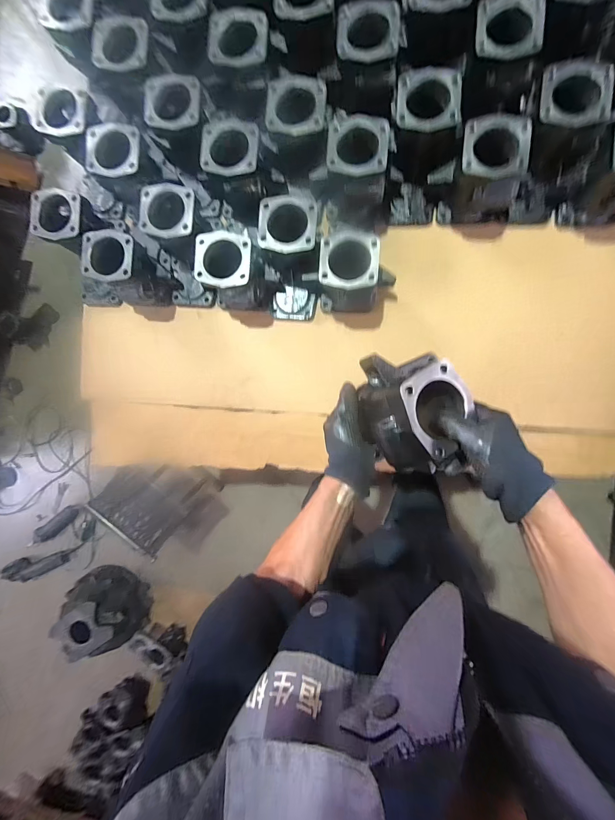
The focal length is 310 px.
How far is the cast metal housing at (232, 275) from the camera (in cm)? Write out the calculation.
Opposite edges: (231, 231), (231, 310)
True size ≈ 15.7 cm
Size in pixels = 310 − 231 = 79 px
Distance = focal length × true size ÷ size in pixels = 310 × 15.7 ÷ 79 = 61.6 cm
